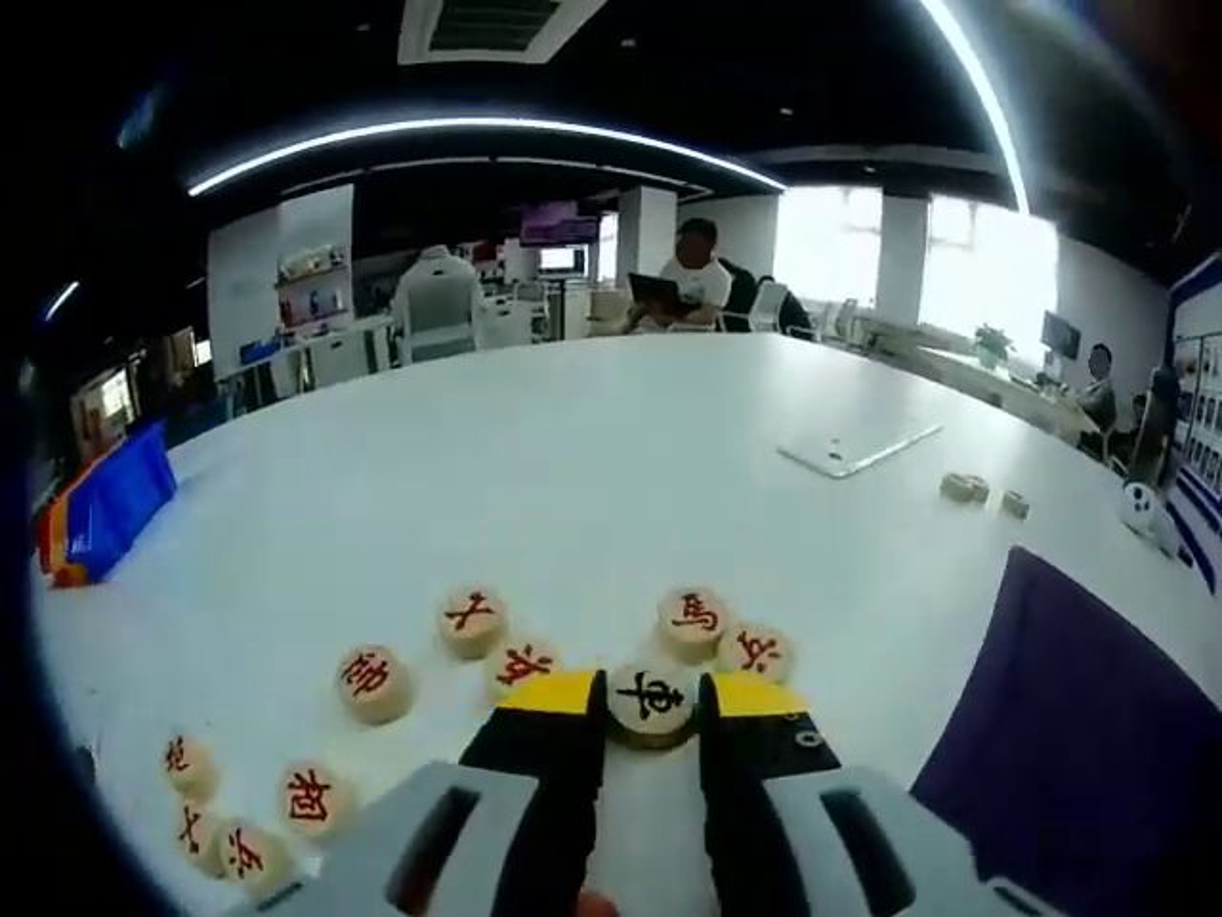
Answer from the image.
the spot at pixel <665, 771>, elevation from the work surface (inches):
0
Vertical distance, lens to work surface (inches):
5
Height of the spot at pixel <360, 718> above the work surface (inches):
0
